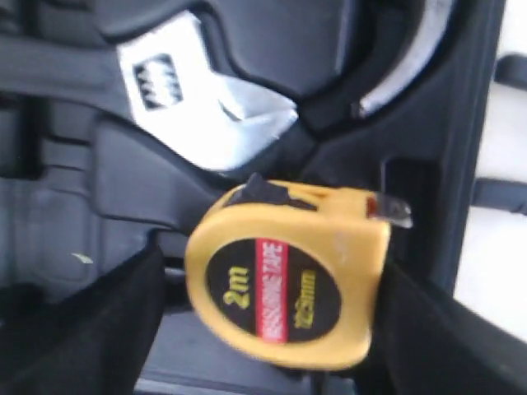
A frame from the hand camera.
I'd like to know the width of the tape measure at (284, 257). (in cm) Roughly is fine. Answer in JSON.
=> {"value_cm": 5}
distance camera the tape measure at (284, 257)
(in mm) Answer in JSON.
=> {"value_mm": 110}
